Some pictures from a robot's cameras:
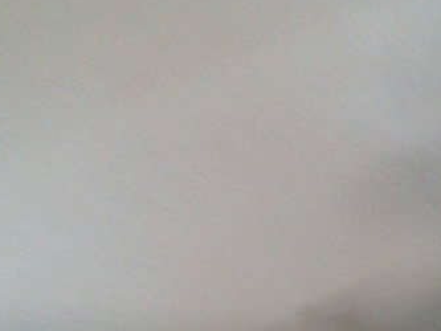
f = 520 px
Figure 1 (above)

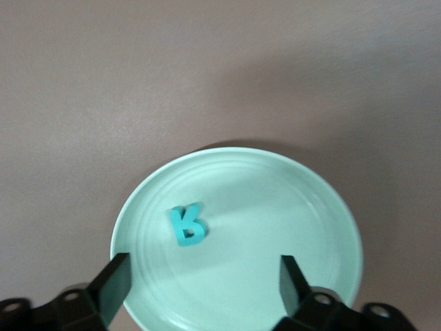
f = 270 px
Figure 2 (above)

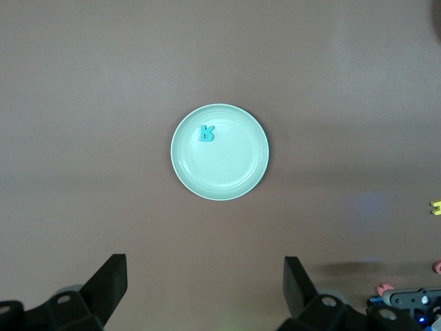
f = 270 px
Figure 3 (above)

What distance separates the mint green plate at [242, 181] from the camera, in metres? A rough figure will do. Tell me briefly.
Looks like 0.57m.

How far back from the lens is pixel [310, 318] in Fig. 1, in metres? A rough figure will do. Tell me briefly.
It's about 0.22m away.

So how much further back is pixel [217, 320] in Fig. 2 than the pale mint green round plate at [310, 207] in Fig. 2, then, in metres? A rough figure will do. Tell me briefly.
0.03m.

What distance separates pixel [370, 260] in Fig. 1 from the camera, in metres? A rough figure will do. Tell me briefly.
Close to 0.22m.

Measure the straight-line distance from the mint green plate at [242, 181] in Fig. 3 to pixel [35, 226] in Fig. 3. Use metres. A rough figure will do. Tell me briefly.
My estimate is 0.51m.

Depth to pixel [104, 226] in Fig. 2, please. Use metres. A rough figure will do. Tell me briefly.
It's 0.24m away.

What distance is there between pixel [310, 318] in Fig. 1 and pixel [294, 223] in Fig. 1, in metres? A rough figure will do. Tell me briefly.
It comes to 0.04m.

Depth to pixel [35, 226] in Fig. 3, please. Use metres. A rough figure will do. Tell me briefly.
Somewhere near 0.63m.

